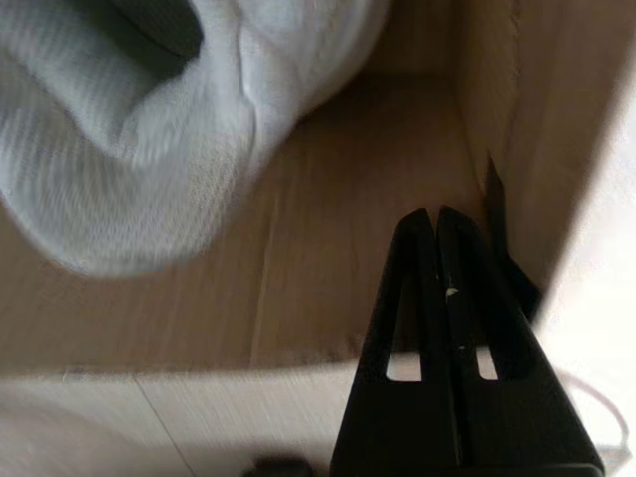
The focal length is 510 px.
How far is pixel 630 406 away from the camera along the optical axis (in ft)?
1.210

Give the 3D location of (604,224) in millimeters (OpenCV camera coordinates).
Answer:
(139, -7, 229)

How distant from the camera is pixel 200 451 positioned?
1.462 feet

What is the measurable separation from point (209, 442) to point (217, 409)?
0.060 meters

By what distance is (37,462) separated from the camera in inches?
18.49

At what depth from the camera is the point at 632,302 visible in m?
0.273

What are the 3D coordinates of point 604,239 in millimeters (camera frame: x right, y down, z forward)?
(143, 0, 236)

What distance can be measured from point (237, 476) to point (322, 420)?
5.68 inches

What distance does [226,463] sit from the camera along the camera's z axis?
46.0 centimetres

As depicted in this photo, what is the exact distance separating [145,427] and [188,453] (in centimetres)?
5.4

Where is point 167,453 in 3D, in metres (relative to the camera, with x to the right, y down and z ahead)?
(-0.125, 0.182, 0.450)

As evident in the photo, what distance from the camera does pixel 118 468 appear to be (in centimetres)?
47.7

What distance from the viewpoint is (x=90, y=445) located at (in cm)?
44.2

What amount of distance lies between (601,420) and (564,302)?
0.184 m

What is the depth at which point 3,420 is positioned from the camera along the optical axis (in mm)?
412

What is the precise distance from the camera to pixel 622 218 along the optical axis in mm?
226
